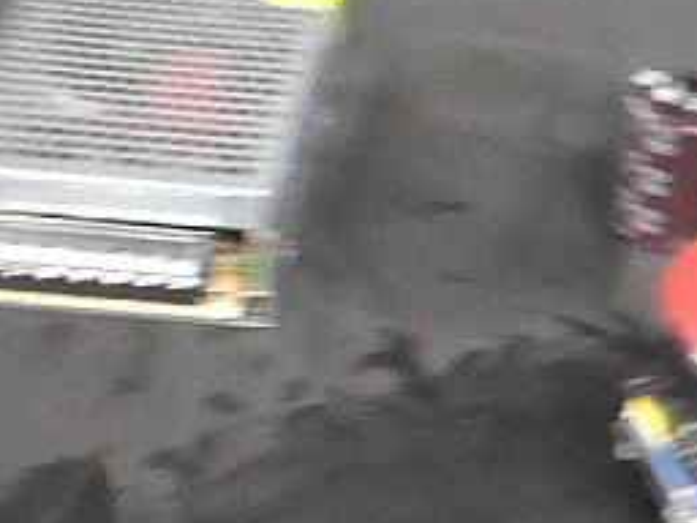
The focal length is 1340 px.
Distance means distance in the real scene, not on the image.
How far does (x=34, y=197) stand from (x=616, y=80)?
0.207 metres

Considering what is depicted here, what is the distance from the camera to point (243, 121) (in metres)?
0.403

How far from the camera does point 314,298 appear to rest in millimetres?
404

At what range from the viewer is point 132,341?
396 mm

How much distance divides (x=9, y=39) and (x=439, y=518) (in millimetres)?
207

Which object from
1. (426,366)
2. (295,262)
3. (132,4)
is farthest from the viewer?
(132,4)

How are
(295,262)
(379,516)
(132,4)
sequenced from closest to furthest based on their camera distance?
1. (379,516)
2. (295,262)
3. (132,4)

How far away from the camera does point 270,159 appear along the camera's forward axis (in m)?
0.390

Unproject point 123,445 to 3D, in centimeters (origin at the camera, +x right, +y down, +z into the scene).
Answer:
(-5.9, 4.9, 36.9)

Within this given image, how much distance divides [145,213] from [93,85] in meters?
0.054

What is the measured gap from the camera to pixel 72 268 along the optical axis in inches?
15.54

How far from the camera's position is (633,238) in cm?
41.4

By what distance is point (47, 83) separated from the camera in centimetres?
41.9

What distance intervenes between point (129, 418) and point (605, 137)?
18.5 centimetres

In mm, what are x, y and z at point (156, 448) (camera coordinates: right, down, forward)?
(-51, 50, 369)

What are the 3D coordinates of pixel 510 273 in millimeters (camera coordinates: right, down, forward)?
(49, 4, 408)

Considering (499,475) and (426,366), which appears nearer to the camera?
(499,475)

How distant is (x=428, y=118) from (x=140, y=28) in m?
0.100

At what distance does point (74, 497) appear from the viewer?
0.108 m

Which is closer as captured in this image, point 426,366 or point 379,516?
point 379,516

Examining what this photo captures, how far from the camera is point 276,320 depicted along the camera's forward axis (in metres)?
0.399

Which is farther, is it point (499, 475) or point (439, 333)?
point (439, 333)

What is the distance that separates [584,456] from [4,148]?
0.185 meters
